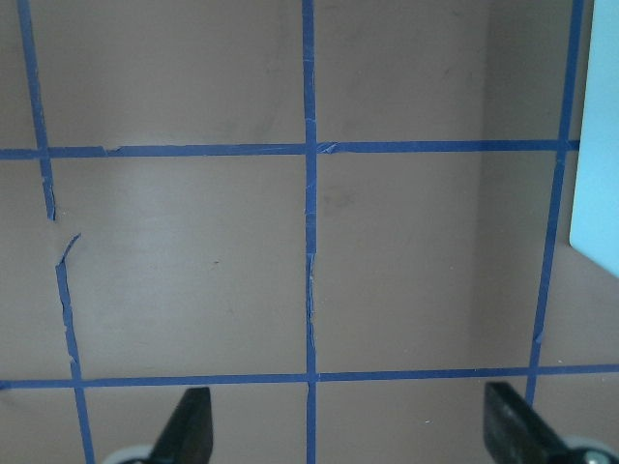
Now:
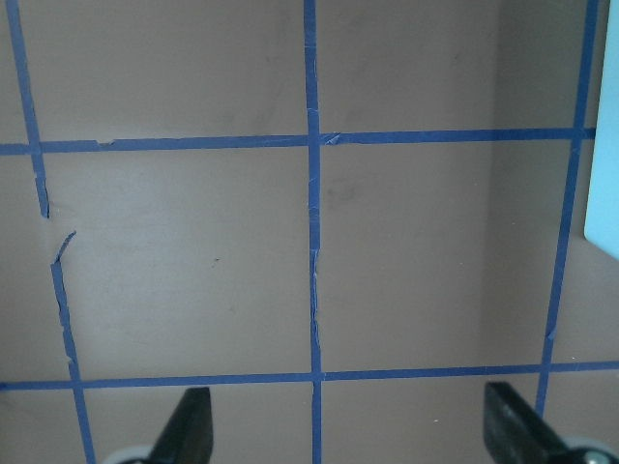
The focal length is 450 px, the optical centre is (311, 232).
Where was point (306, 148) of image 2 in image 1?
[303, 156]
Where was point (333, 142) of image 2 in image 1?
[329, 151]
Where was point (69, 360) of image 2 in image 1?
[71, 359]
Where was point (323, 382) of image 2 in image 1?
[318, 383]
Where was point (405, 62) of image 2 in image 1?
[399, 76]
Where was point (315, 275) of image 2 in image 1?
[311, 278]
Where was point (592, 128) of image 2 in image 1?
[576, 140]
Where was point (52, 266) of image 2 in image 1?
[57, 267]
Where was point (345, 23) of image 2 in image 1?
[342, 39]
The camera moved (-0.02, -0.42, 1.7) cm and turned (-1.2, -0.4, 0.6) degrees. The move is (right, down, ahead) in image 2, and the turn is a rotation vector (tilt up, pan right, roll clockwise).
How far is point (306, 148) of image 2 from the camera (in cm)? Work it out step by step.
In image 1: (303, 156)
Lens distortion: small
Without the rotation = (303, 156) rotated by (1.2, 0.4, -0.6) degrees = (305, 146)
Parallax in y = 146 - 148 = -2 px, too small to triangulate
Depth ≈ 40.1 cm
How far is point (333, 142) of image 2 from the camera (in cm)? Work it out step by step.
In image 1: (329, 151)
Lens distortion: small
Without the rotation = (329, 151) rotated by (1.2, 0.4, -0.6) degrees = (331, 141)
Parallax in x = 331 - 333 = -2 px, too small to triangulate
Depth ≈ 40.1 cm
